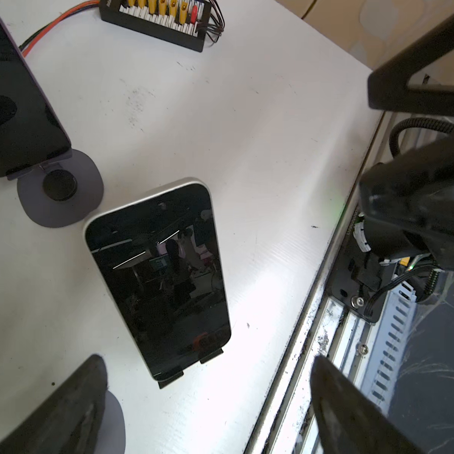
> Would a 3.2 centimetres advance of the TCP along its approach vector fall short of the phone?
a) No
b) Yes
b) Yes
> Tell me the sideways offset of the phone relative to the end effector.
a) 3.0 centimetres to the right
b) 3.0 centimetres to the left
b) 3.0 centimetres to the left
